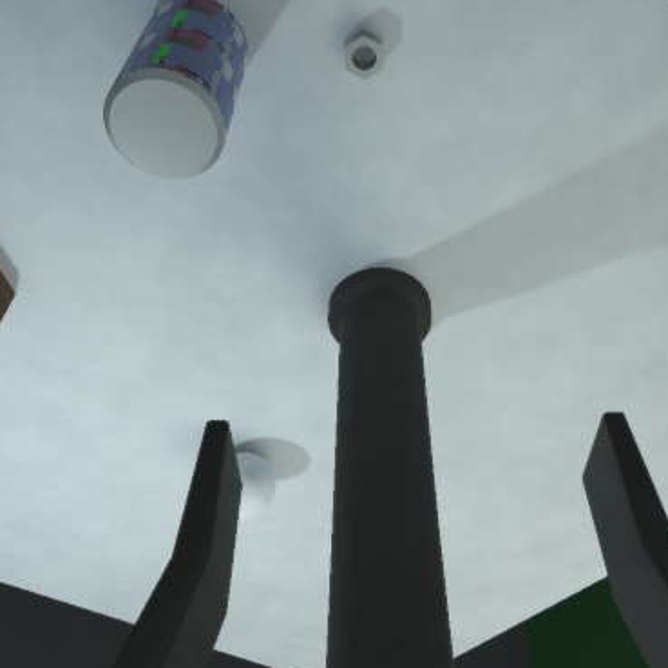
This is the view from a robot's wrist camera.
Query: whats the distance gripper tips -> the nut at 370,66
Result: 42.0 cm
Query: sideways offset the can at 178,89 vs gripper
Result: 10.6 cm to the left
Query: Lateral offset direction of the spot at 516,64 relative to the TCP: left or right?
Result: Right
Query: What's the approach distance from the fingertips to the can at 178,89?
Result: 29.5 cm
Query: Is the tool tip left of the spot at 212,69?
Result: No
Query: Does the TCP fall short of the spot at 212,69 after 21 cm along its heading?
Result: Yes
